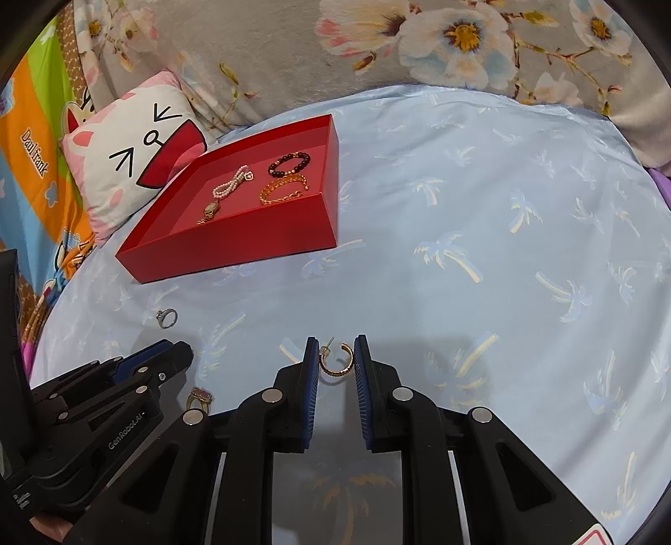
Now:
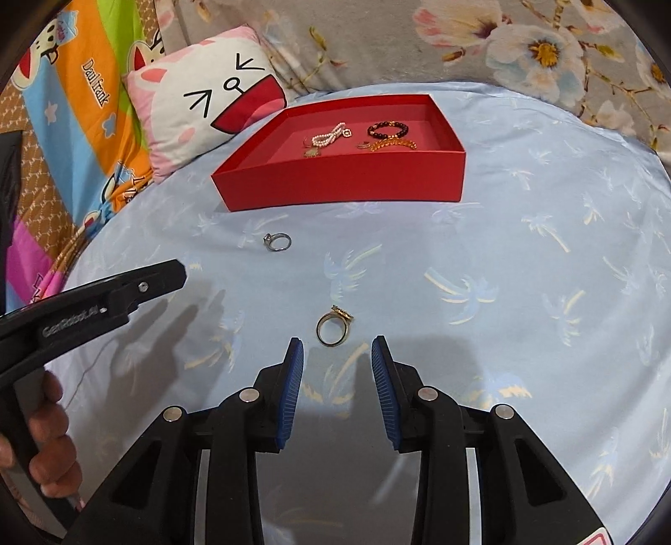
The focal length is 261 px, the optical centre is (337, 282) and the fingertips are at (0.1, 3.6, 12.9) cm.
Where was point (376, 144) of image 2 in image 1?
[269, 185]
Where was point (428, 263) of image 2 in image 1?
[285, 333]
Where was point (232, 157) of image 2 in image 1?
[133, 232]
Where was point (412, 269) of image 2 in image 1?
[268, 342]
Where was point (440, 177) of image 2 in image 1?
[309, 224]
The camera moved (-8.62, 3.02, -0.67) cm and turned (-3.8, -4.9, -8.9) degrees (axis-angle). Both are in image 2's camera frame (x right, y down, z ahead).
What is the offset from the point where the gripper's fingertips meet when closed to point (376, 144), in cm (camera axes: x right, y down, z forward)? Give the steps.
In image 1: (269, 185)
Lens distortion: too large to triangulate
Depth ≈ 28.9 cm
Right of the camera ≈ 4.9 cm
Down from the camera ≈ -17.2 cm
Offset = (right, down, depth) − fingertips = (4.9, -17.2, 28.9) − (0.1, 3.6, 12.9) = (4.8, -20.8, 16.0) cm
Would the fingertips close on that exact spot? no
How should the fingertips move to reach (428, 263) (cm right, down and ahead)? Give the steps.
In image 1: (285, 333)
Lens distortion: small
With the camera's turn undone = (285, 333) rotated by (3.8, 4.9, 8.9) degrees = (302, 308)
Parallax in x = 302 − 428 = -126 px
Pixels from centre = 302 − 337 = -35 px
Depth = (focal length × move right − pixels from centre × move ahead) ÷ parallax = (261 × (-8.62) − (-35) × (-0.67)) ÷ (-126) = (-2249.82 − 23.45) ÷ (-126) = -2273.27 ÷ (-126) = 18.0 cm
Right of the camera ≈ 6.6 cm
Down from the camera ≈ -1.3 cm
Offset = (right, down, depth) − fingertips = (6.6, -1.3, 18.0) − (0.1, 3.6, 12.9) = (6.5, -4.9, 5.1) cm
Would the fingertips close on that exact spot? no
